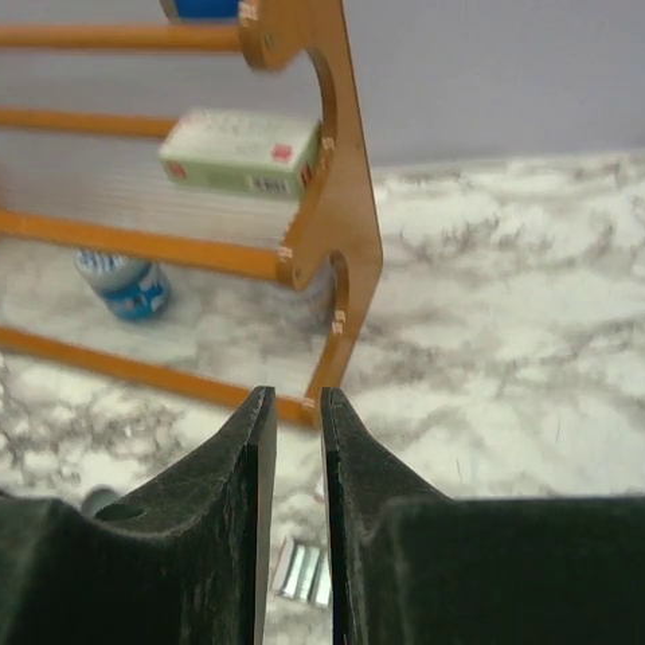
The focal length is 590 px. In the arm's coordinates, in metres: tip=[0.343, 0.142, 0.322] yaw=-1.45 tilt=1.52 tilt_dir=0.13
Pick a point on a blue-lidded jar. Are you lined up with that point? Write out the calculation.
Blue-lidded jar: pixel (126, 281)
Spot straight below the gripper: (405, 623)
Offset right in the picture ≈ -0.219 m
Offset up in the picture ≈ 0.273 m
Picture right, in the arm's axes = (cos(yaw), sin(yaw)) = (cos(-1.45), sin(-1.45)) = (0.121, -0.993)
Picture up, in the arm's axes = (-sin(yaw), cos(yaw)) = (0.993, 0.121)
Move = offset right × picture right + offset up × picture up = -0.219 × (0.121, -0.993) + 0.273 × (0.993, 0.121) = (0.245, 0.251) m
New position = tip + move = (0.343, 0.142) + (0.245, 0.251) = (0.588, 0.393) m
Distance to move = √(0.245² + 0.251²) = 0.351 m
Lined up (within 0.02 m)? 0.351 ≥ 0.02, so no
